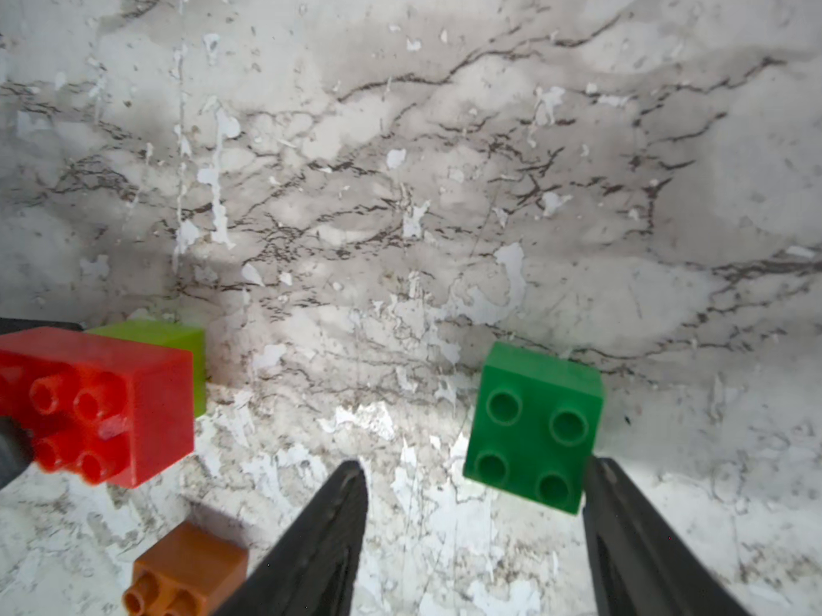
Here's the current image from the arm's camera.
Is the green brick located at (540, 406) located left or right of the gripper in the camera view?
A) right B) left
A
From the camera's viewpoint, does the green brick located at (540, 406) sit closer or farther than the orange brick located at (190, 570)?
A) closer B) farther
A
Measured against the longer red lego brick located at (96, 394), does the green brick located at (540, 406) sit left or right in the frame?
A) right B) left
A
Looking at this wrist camera image, in which direction, left or right, would the orange brick located at (190, 570) have to be shifted to sit in line with the gripper?
A) right B) left
A
Based on this camera view, which vertical direction (down or up) decreases the gripper's distance from the orange brick located at (190, 570)?
A) up B) down
B
